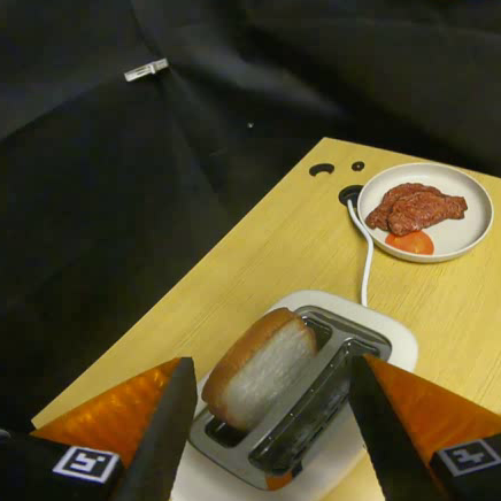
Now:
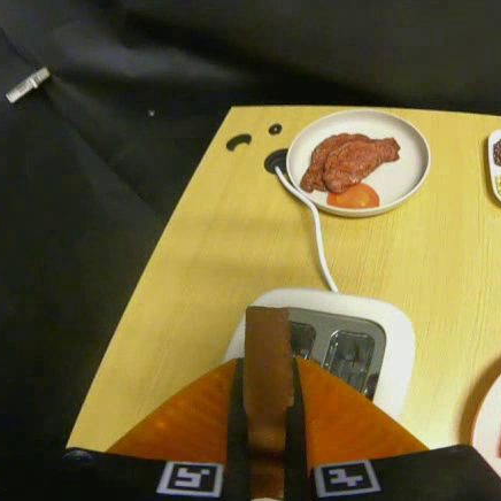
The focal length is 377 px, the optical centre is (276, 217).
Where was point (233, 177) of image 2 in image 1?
[307, 199]
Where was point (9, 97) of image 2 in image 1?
[127, 75]
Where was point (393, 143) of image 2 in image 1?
[462, 202]
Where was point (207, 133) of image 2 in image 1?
[295, 156]
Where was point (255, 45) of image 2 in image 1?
[361, 82]
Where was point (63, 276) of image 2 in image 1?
[122, 251]
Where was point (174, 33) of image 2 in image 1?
[289, 56]
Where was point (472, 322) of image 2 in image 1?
[480, 381]
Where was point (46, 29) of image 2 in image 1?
[175, 24]
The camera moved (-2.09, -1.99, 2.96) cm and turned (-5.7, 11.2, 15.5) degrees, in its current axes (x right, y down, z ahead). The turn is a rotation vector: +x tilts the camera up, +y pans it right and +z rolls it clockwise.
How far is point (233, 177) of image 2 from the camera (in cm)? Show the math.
In image 1: (307, 199)
Lens distortion: too large to triangulate
Depth by eye: about 58.7 cm
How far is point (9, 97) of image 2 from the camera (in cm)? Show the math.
In image 1: (127, 75)
Lens distortion: too large to triangulate
Depth by eye: about 55.2 cm
